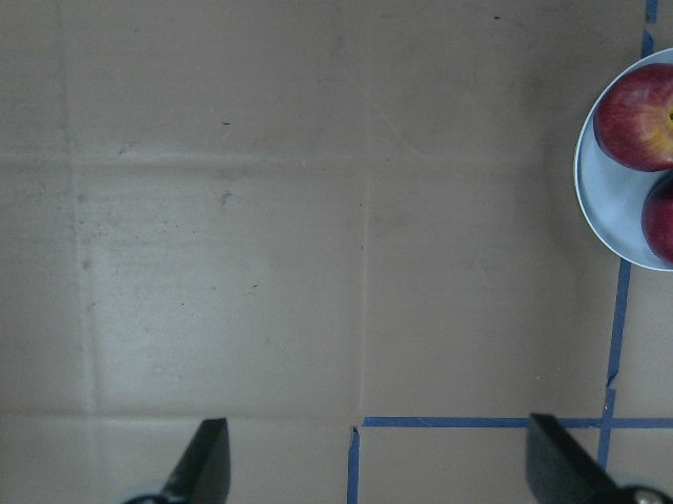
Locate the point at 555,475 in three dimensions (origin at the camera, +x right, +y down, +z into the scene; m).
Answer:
(0.055, 0.059, 0.126)

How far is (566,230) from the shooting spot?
0.42 m

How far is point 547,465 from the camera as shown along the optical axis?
0.13m

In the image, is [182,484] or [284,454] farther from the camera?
[284,454]

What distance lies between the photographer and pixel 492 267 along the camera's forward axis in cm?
42.8

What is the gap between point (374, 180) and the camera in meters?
0.41

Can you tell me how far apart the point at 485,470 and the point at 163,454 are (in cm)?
30.3

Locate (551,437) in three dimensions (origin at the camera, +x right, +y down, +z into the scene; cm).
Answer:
(5.5, 5.0, 12.9)

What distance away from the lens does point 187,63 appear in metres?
0.40

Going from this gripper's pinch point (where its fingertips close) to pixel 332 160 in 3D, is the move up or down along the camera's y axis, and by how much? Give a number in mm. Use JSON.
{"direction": "up", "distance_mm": 135}

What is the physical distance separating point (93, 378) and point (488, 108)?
0.42m

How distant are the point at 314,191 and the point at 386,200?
0.06m

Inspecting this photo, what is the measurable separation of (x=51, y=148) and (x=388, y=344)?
33.4 cm

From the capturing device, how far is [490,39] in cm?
39.7

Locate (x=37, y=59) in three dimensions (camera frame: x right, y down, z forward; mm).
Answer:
(-250, -155, 394)

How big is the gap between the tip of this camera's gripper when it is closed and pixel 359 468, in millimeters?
333

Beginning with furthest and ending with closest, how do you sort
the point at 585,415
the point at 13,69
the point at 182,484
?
1. the point at 585,415
2. the point at 13,69
3. the point at 182,484

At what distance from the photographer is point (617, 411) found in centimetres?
45.2

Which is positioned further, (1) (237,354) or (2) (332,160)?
(1) (237,354)

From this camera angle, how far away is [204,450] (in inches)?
4.85

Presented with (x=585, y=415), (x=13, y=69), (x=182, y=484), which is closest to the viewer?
(x=182, y=484)

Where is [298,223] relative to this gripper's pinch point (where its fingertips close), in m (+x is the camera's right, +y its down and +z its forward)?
(-0.049, -0.082, 0.260)

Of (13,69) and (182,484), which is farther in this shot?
(13,69)

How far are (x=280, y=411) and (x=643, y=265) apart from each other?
34.1 cm

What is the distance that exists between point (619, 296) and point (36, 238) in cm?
51.5

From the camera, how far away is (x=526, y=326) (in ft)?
1.43

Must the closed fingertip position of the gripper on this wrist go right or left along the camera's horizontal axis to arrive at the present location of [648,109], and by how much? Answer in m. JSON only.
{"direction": "right", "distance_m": 0.203}
